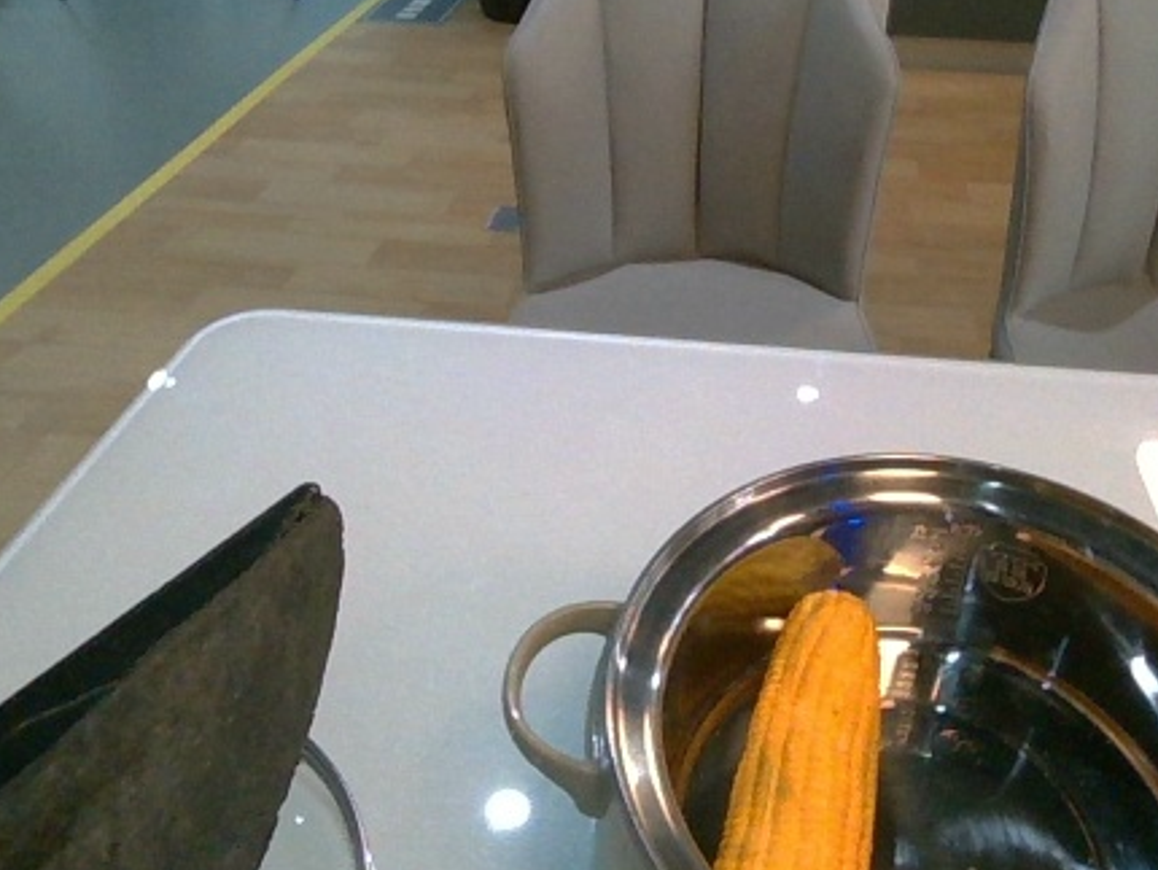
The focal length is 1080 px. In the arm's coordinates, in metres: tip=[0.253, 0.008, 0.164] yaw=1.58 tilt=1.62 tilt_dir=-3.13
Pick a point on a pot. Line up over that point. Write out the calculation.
Pot: at (628, 669)
Spot straight below the gripper: below the picture
Gap right in the picture ~ -0.020 m
Gap up in the picture ~ 0.190 m
Picture right, in the arm's axes = (cos(yaw), sin(yaw)) = (cos(1.58), sin(1.58)) = (-0.009, 1.000)
Picture up, in the arm's axes = (-sin(yaw), cos(yaw)) = (-1.000, -0.009)
Move = gap right * picture right + gap up * picture up = -0.020 * (-0.009, 1.000) + 0.190 * (-1.000, -0.009) = (-0.190, -0.022) m
Goal = tip + move = (0.253, 0.008) + (-0.190, -0.022) = (0.063, -0.014) m
Distance to move = sqrt((-0.190)**2 + (-0.022)**2) = 0.191 m
Lined up to begin with (within 0.02 m)? 0.191 >= 0.02, so no
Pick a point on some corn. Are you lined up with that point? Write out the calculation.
Corn: at (803, 774)
Spot straight below the gripper: below the picture
Gap right in the picture ~ 0.040 m
Gap up in the picture ~ 0.164 m
Picture right, in the arm's axes = (cos(yaw), sin(yaw)) = (cos(1.58), sin(1.58)) = (-0.009, 1.000)
Picture up, in the arm's axes = (-sin(yaw), cos(yaw)) = (-1.000, -0.009)
Move = gap right * picture right + gap up * picture up = 0.040 * (-0.009, 1.000) + 0.164 * (-1.000, -0.009) = (-0.164, 0.039) m
Goal = tip + move = (0.253, 0.008) + (-0.164, 0.039) = (0.089, 0.047) m
Distance to move = sqrt((-0.164)**2 + 0.039**2) = 0.169 m
Lined up (within 0.02 m)? 0.169 >= 0.02, so no
